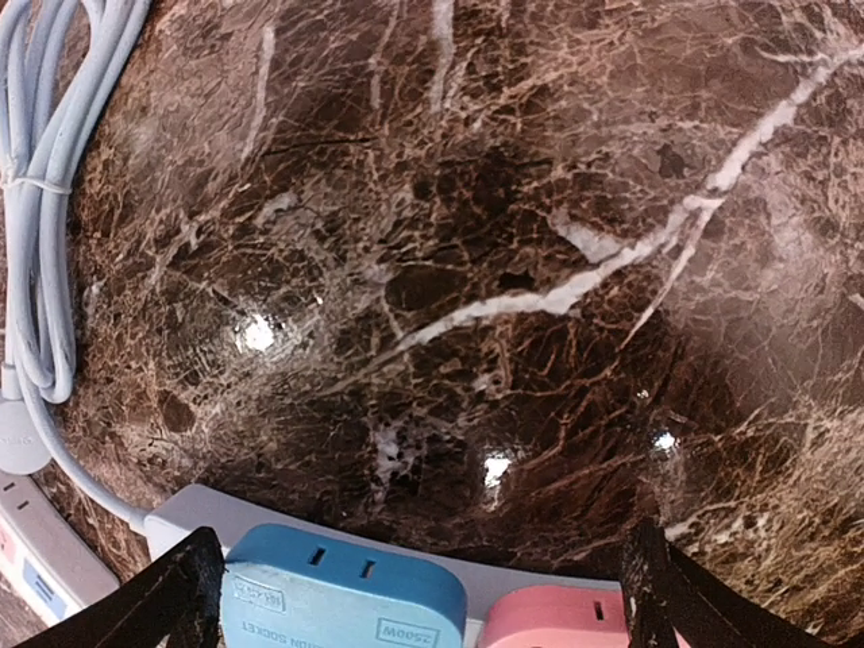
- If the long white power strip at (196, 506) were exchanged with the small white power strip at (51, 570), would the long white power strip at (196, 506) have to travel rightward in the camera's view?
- No
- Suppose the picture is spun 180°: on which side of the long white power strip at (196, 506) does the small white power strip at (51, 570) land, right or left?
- Right
